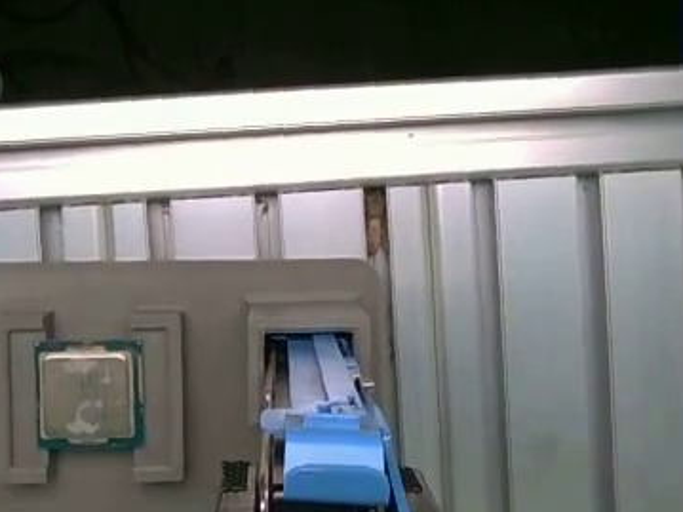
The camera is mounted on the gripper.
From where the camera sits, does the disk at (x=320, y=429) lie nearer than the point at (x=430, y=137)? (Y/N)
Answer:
Y
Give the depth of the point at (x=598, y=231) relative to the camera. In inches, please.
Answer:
11.5 inches
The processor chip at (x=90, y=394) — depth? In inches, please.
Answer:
10.0 inches
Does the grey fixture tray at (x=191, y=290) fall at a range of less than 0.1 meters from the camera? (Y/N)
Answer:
N
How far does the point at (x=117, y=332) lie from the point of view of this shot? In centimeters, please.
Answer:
26.1 centimeters
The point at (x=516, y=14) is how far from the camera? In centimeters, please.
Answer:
112.3 centimeters
